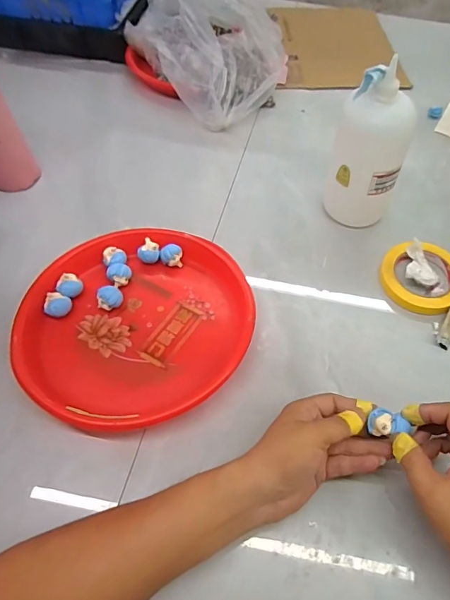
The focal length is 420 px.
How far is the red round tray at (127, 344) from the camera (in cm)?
48.4
